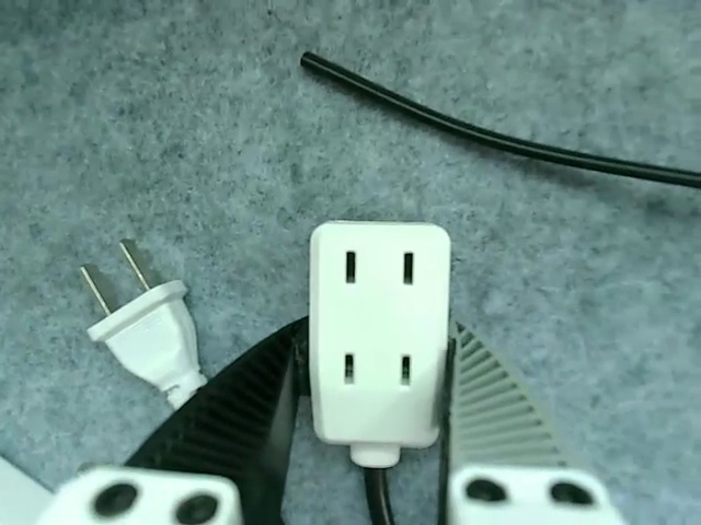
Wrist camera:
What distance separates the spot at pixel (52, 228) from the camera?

0.144 m.

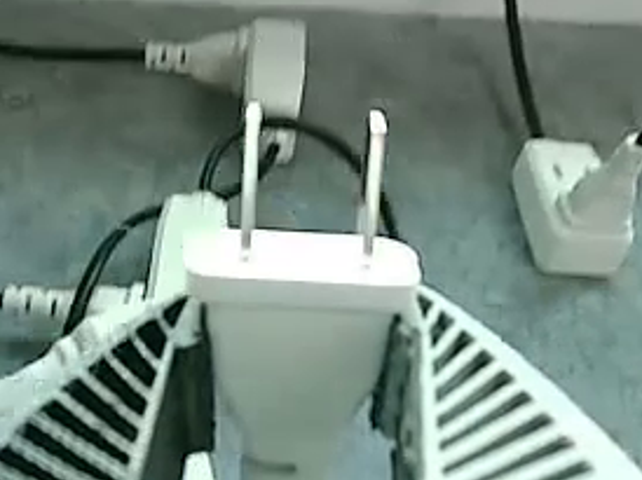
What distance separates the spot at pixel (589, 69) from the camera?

0.464 m.

